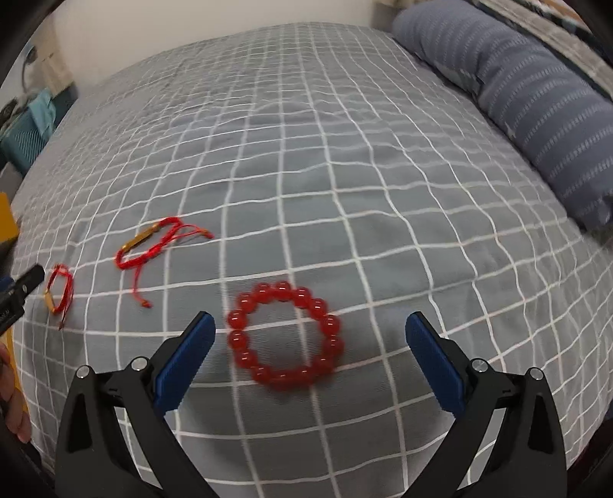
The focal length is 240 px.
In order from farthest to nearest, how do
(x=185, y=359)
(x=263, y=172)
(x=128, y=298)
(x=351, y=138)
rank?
(x=351, y=138) → (x=263, y=172) → (x=128, y=298) → (x=185, y=359)

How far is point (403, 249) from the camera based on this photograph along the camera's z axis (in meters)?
0.171

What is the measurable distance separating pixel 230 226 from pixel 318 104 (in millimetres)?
258

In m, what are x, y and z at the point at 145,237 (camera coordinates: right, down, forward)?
(-0.154, -0.011, 0.177)

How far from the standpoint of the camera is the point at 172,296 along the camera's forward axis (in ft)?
0.493

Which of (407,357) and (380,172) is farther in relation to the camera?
(380,172)

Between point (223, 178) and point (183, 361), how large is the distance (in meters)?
0.189

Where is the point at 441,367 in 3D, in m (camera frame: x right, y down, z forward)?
(0.049, 0.045, 0.072)

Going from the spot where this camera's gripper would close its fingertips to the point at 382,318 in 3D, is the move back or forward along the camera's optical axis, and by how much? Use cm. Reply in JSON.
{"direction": "forward", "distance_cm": 1.9}

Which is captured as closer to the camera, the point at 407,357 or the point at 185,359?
the point at 185,359

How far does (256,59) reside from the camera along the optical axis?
48.0 centimetres

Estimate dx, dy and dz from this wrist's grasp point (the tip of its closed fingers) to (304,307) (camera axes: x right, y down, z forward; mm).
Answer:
(-7, 2, 23)

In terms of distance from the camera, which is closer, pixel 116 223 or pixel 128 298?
pixel 128 298

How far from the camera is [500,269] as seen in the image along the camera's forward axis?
0.525ft

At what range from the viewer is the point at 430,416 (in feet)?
0.366

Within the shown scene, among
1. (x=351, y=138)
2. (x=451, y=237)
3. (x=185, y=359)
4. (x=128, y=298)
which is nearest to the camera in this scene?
(x=185, y=359)

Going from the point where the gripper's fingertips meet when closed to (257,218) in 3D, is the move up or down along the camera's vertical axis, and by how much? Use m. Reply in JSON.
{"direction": "up", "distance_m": 0.062}

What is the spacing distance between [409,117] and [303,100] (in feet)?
0.563

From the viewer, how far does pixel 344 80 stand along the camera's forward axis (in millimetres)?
385

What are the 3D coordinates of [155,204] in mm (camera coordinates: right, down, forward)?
(-164, -47, 203)

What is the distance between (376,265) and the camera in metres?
0.166

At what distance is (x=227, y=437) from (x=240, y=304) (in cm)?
9.2

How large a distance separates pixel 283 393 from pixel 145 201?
0.231 metres

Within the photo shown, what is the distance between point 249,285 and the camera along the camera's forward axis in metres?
0.158

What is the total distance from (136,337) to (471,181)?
35.7 centimetres

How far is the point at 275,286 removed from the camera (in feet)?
0.515

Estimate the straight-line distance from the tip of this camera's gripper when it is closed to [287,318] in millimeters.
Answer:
27
